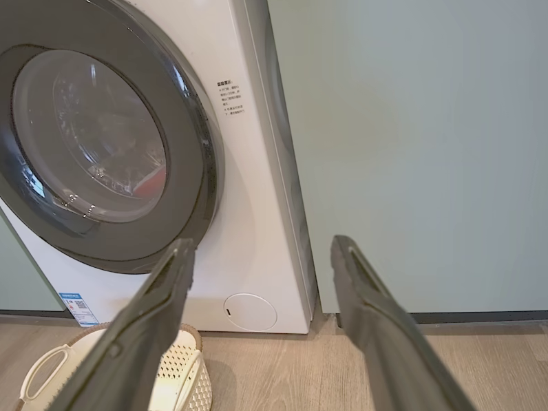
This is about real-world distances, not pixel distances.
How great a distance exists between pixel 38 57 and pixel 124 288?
0.488 m

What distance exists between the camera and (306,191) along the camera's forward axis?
53.5cm

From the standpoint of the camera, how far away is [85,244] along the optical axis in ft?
2.140

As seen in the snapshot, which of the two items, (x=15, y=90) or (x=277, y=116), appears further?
(x=15, y=90)

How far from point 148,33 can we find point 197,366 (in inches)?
19.62

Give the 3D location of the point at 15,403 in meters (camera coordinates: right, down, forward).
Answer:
(-0.597, 0.459, 0.741)

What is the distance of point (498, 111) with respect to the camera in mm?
435

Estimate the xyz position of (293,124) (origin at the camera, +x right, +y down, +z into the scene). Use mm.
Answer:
(28, -117, 482)

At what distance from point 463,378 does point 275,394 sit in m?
0.333

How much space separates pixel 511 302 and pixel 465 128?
337 millimetres

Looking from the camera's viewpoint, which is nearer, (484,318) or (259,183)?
(259,183)

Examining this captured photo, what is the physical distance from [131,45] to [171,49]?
55mm

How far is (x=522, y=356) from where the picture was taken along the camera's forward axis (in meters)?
0.611

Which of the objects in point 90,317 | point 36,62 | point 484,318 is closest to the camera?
point 36,62

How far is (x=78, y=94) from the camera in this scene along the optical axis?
1.767 feet

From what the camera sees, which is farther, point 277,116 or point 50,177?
point 50,177

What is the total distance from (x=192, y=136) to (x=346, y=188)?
0.805 feet

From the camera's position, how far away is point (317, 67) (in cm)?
43.9

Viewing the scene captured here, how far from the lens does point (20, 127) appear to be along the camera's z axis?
0.579 m

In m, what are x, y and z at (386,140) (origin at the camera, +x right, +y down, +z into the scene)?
(0.158, -0.092, 0.474)

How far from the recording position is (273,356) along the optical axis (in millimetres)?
704

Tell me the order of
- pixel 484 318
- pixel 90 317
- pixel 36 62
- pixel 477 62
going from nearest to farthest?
pixel 477 62
pixel 36 62
pixel 484 318
pixel 90 317

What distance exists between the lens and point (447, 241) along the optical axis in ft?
1.787
